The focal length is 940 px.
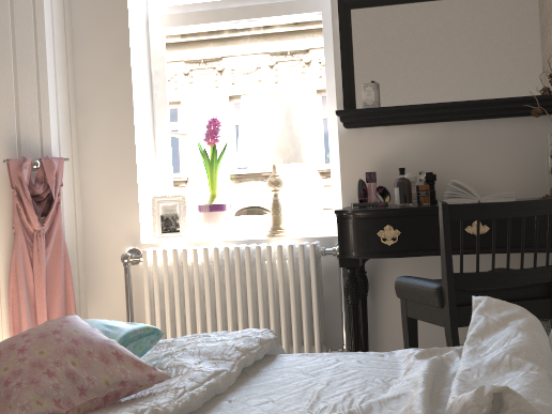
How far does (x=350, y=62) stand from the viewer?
4.12m

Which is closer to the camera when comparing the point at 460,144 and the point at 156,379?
the point at 156,379

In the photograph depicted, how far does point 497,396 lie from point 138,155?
315 centimetres

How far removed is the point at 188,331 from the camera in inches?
164

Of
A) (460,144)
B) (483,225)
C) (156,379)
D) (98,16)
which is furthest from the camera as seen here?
(98,16)

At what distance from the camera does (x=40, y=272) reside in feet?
13.3

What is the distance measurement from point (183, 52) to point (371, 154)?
1101 mm

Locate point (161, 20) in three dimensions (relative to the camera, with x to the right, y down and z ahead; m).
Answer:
(-0.56, -0.91, 4.57)

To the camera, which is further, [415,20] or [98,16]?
[98,16]

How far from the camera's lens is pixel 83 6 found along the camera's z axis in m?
4.39

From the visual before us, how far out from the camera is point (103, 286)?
14.5 ft

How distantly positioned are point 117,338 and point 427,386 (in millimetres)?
751

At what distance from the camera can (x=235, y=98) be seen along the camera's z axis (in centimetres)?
451

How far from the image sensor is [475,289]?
124 inches

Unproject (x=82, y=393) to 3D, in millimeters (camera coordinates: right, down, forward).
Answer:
(-390, 375, 1897)

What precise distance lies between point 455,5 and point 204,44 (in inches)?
48.0

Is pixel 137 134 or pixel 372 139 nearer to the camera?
pixel 372 139

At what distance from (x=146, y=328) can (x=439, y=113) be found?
206 cm

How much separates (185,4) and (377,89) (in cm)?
111

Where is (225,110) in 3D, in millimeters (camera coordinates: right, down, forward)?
(-245, -464, 4525)

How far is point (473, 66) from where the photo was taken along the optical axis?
4010mm

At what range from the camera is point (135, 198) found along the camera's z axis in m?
4.38

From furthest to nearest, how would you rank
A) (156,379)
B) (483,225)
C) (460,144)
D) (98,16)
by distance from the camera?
(98,16) > (460,144) > (483,225) > (156,379)
